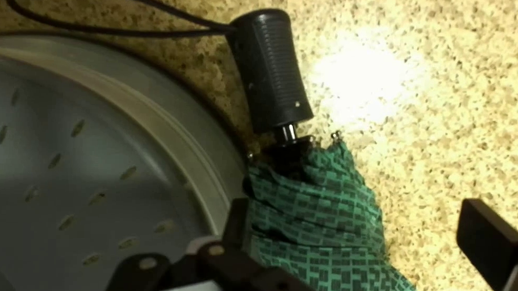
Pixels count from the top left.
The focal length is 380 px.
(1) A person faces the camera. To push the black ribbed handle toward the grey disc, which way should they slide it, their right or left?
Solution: right
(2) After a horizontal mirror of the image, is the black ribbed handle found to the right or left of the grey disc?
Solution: left
